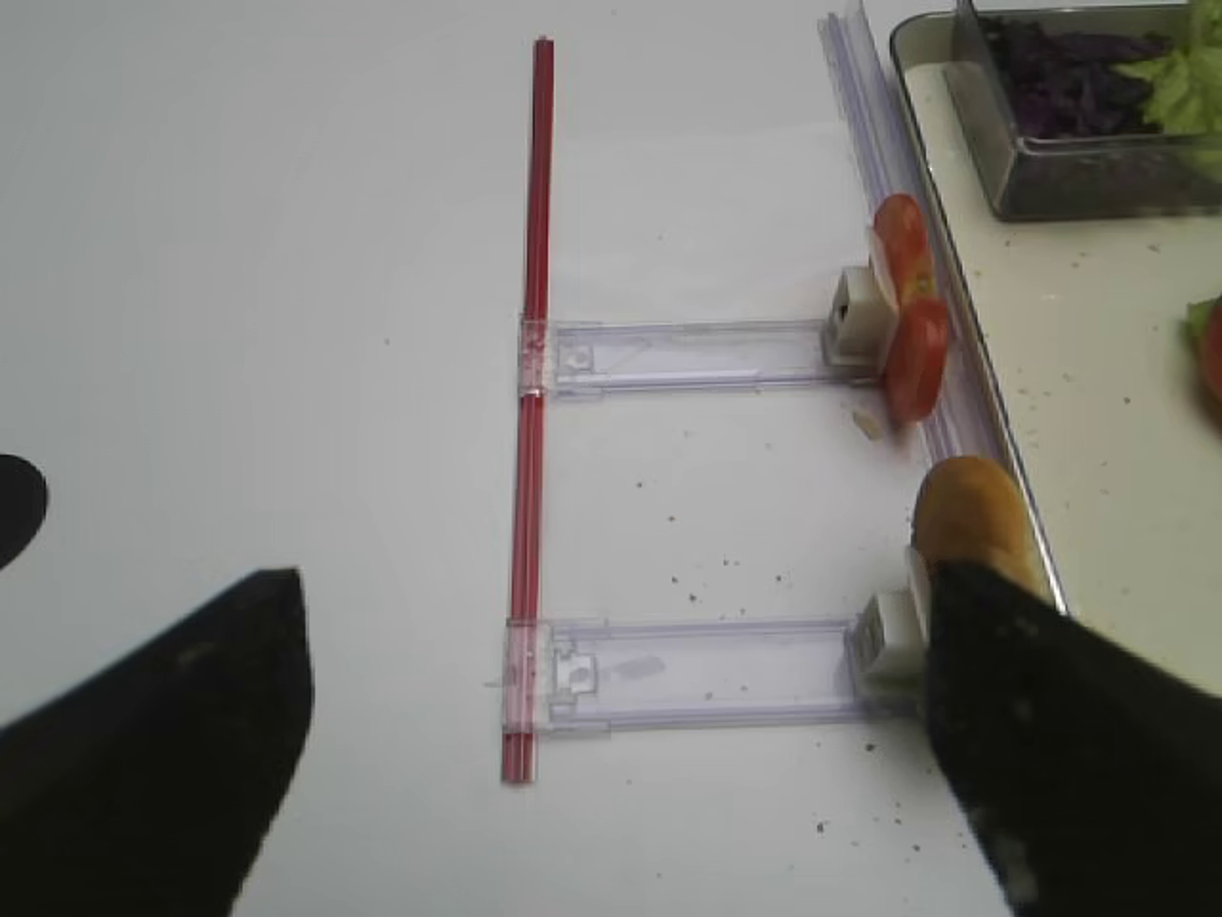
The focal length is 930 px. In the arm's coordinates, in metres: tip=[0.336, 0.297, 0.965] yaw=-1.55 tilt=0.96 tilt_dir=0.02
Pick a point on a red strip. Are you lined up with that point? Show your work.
Red strip: at (524, 591)
Where the gripper would land if lowered straight down: (611, 861)
Gap right in the picture ≈ -0.029 m
Gap up in the picture ≈ 0.082 m
Picture right, in the arm's axes = (cos(yaw), sin(yaw)) = (cos(-1.55), sin(-1.55)) = (0.021, -1.000)
Picture up, in the arm's axes = (-sin(yaw), cos(yaw)) = (1.000, 0.021)
Move = gap right × picture right + gap up × picture up = -0.029 × (0.021, -1.000) + 0.082 × (1.000, 0.021) = (0.081, 0.031) m
New position = tip + move = (0.336, 0.297) + (0.081, 0.031) = (0.417, 0.328) m
Length of the move = √(0.081² + 0.031²) = 0.087 m
Lined up (within 0.02 m)? 0.087 ≥ 0.02, so no
